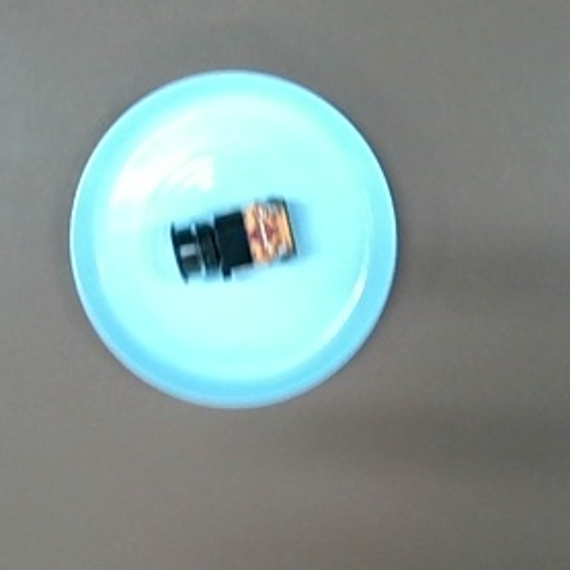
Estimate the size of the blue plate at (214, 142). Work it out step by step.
Real size: about 18.8 cm
Opposite edges: (232, 72), (232, 406)
Size in pixels = 406 - 72 = 334 px
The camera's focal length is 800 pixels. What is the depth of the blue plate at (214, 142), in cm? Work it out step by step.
Distance = focal length * real size / size in pixels = 800 * 18.8 / 334 = 45.0 cm
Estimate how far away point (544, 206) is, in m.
0.455
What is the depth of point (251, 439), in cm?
49.6
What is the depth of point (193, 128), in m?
0.445
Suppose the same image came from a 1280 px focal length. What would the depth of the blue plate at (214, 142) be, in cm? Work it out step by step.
Distance = focal length * real size / size in pixels = 1280 * 18.8 / 334 = 72.0 cm
